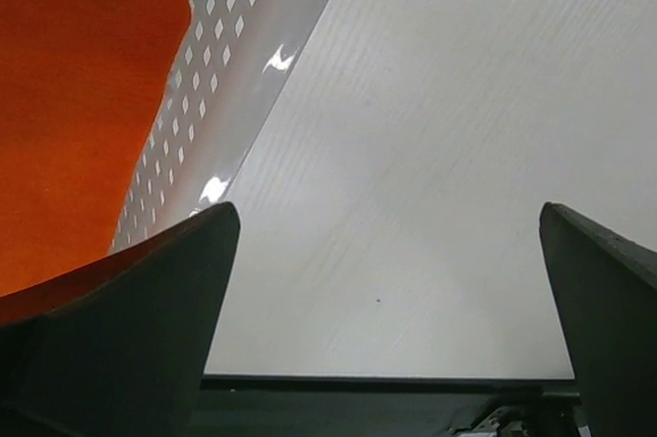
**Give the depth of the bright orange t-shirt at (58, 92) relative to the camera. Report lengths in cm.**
14.8 centimetres

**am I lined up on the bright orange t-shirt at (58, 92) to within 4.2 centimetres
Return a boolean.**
false

